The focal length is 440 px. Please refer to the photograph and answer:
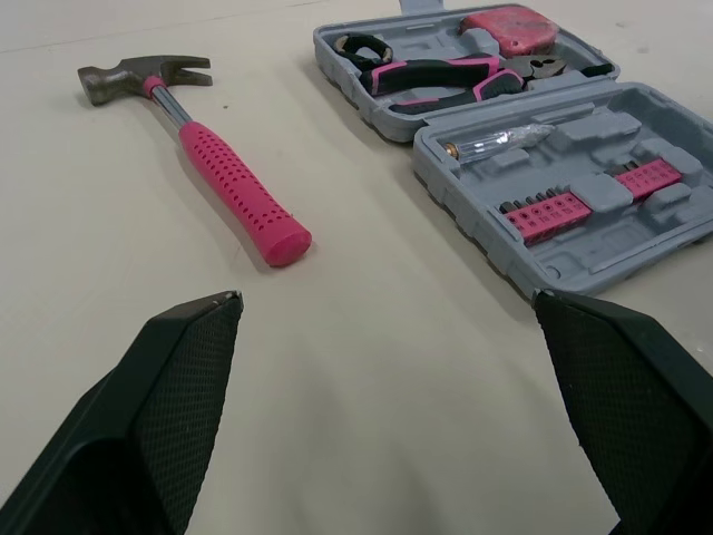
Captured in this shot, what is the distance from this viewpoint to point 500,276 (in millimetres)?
191

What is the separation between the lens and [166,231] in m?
0.190

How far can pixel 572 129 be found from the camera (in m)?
0.258

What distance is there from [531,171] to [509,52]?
14.0 centimetres

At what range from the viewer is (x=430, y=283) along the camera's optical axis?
18.5 cm

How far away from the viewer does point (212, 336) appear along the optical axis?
0.275 ft

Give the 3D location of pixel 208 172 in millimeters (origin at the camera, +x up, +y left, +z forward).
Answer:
(46, 69, 205)

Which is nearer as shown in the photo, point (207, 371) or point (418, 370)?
point (207, 371)

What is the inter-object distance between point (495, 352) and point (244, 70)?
9.38 inches

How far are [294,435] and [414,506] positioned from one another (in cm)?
4.4

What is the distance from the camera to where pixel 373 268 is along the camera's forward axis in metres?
0.189

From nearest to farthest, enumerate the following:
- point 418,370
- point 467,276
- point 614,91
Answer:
point 418,370 → point 467,276 → point 614,91

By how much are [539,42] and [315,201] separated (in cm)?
24.3

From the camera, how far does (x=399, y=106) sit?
0.251 m

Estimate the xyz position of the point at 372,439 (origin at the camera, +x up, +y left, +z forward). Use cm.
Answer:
(-5.7, -0.6, 14.4)

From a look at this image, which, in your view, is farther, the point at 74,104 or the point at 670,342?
the point at 74,104

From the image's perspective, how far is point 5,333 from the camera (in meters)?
0.151

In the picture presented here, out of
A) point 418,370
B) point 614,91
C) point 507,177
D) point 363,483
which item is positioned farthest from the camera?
point 614,91

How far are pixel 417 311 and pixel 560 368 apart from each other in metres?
0.089

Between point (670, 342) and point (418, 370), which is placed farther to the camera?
point (418, 370)

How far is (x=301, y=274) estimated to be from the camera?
0.602 feet

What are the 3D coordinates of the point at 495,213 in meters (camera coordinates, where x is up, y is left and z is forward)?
(0.025, -0.063, 0.193)

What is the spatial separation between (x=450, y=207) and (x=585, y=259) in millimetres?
66
